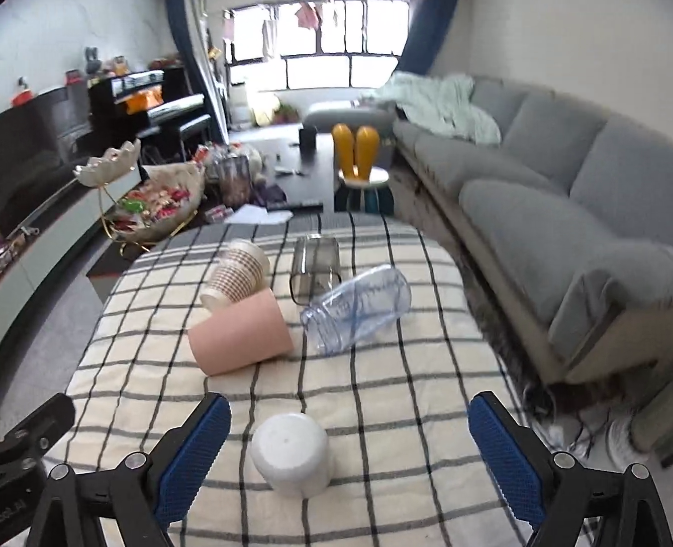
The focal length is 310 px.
lens-to-checked tablecloth at pixel (395, 417) distance = 290 mm
deeper object, the spot at pixel (471, 396) vs the white cup at pixel (291, 454) = the spot at pixel (471, 396)
the spot at pixel (568, 414) camera distance = 700 mm
distant one of the spot at pixel (422, 414), the spot at pixel (305, 187) = the spot at pixel (305, 187)
